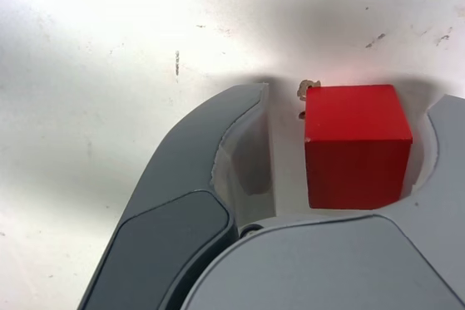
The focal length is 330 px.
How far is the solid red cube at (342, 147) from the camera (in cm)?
11.8
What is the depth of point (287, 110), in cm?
16.3
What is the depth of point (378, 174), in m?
0.124
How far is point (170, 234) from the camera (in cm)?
6.7
